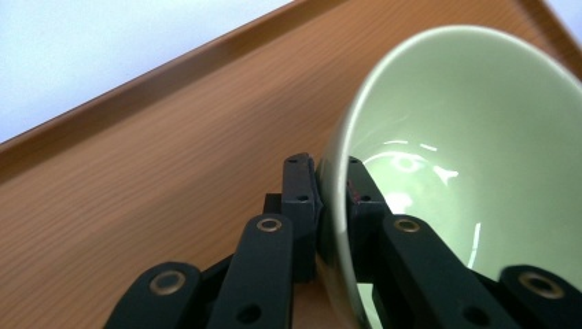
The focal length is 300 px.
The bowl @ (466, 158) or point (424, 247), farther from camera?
bowl @ (466, 158)
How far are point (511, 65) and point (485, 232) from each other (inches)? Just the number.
2.8
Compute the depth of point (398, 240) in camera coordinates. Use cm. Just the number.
6.4
